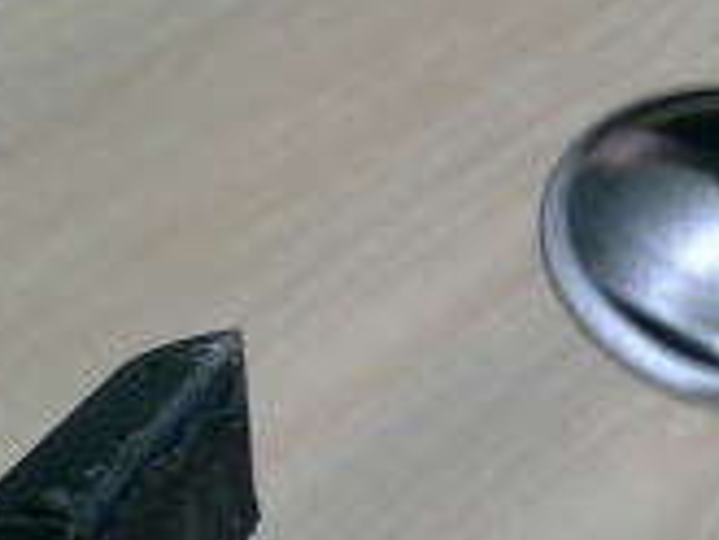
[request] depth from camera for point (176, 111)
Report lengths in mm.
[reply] 368 mm
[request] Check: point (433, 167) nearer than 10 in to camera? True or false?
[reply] false
